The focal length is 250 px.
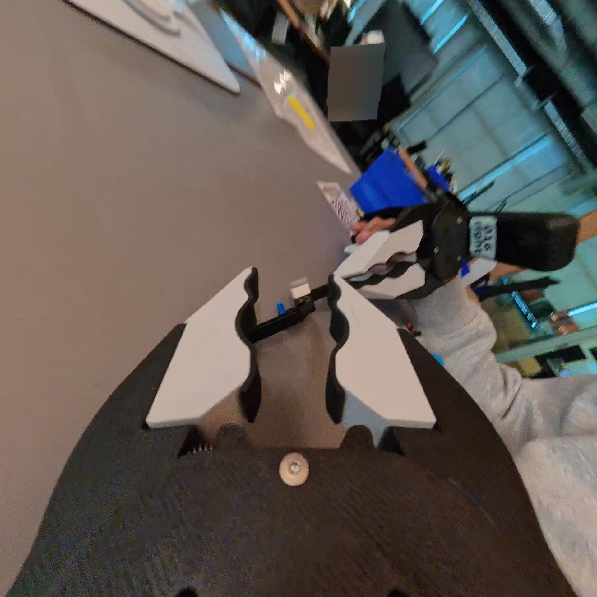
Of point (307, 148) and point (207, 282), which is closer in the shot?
point (207, 282)

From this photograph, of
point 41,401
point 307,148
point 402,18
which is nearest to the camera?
point 41,401

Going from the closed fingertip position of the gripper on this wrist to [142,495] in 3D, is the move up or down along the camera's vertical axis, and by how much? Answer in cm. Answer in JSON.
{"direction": "down", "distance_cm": 5.1}

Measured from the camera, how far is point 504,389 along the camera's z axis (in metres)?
0.35

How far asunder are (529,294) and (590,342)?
88.64 inches

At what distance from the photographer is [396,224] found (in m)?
0.22

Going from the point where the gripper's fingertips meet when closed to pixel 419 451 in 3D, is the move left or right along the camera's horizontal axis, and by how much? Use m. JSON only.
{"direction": "right", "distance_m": 0.027}

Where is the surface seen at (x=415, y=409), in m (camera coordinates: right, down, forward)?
(0.031, 0.029, 0.065)

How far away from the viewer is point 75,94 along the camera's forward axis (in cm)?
16.3

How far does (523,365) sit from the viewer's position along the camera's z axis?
3.49m

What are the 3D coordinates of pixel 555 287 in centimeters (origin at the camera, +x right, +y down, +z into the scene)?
(486.6, -21.5, 474.3)

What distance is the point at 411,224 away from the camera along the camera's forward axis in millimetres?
225

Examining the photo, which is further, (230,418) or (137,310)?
(137,310)

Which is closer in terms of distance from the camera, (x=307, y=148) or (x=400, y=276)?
(x=400, y=276)

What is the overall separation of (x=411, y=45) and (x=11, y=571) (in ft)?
22.36

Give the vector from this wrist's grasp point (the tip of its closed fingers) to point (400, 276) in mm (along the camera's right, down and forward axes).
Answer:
(95, -6, 80)

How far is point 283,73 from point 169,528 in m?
0.81

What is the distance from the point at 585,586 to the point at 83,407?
1.076 ft

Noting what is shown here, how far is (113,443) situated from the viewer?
0.189 feet

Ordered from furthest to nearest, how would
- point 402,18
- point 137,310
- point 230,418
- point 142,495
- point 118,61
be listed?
point 402,18, point 118,61, point 137,310, point 230,418, point 142,495

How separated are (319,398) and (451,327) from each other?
240 millimetres

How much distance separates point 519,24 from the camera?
4049mm

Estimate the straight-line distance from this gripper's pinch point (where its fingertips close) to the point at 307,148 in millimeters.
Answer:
405

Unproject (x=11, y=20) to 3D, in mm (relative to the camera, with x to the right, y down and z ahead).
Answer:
(-178, -172, 155)

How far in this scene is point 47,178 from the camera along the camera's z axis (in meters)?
0.13

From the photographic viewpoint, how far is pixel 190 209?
187 mm

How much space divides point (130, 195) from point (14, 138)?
0.05 meters
